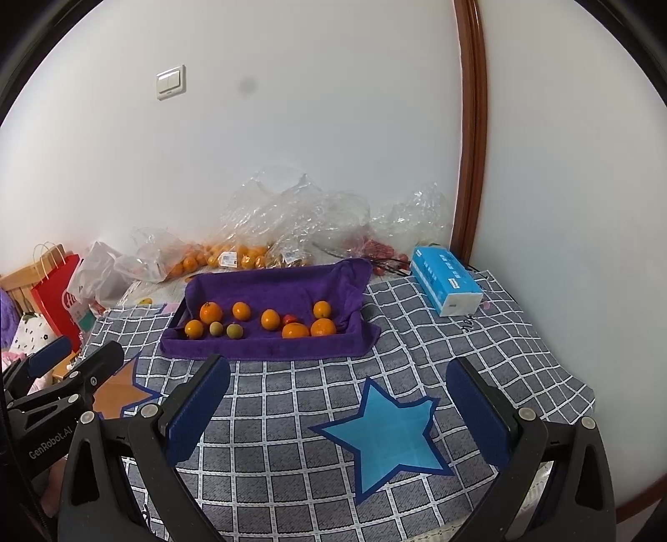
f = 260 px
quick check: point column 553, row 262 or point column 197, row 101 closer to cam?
point column 553, row 262

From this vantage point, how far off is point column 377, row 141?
22.5 inches

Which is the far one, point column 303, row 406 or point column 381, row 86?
point column 381, row 86

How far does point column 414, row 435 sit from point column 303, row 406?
5.7 inches

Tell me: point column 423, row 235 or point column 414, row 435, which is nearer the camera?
point column 414, row 435

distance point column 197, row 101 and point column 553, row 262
35.2 inches

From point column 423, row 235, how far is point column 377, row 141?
10.5 inches

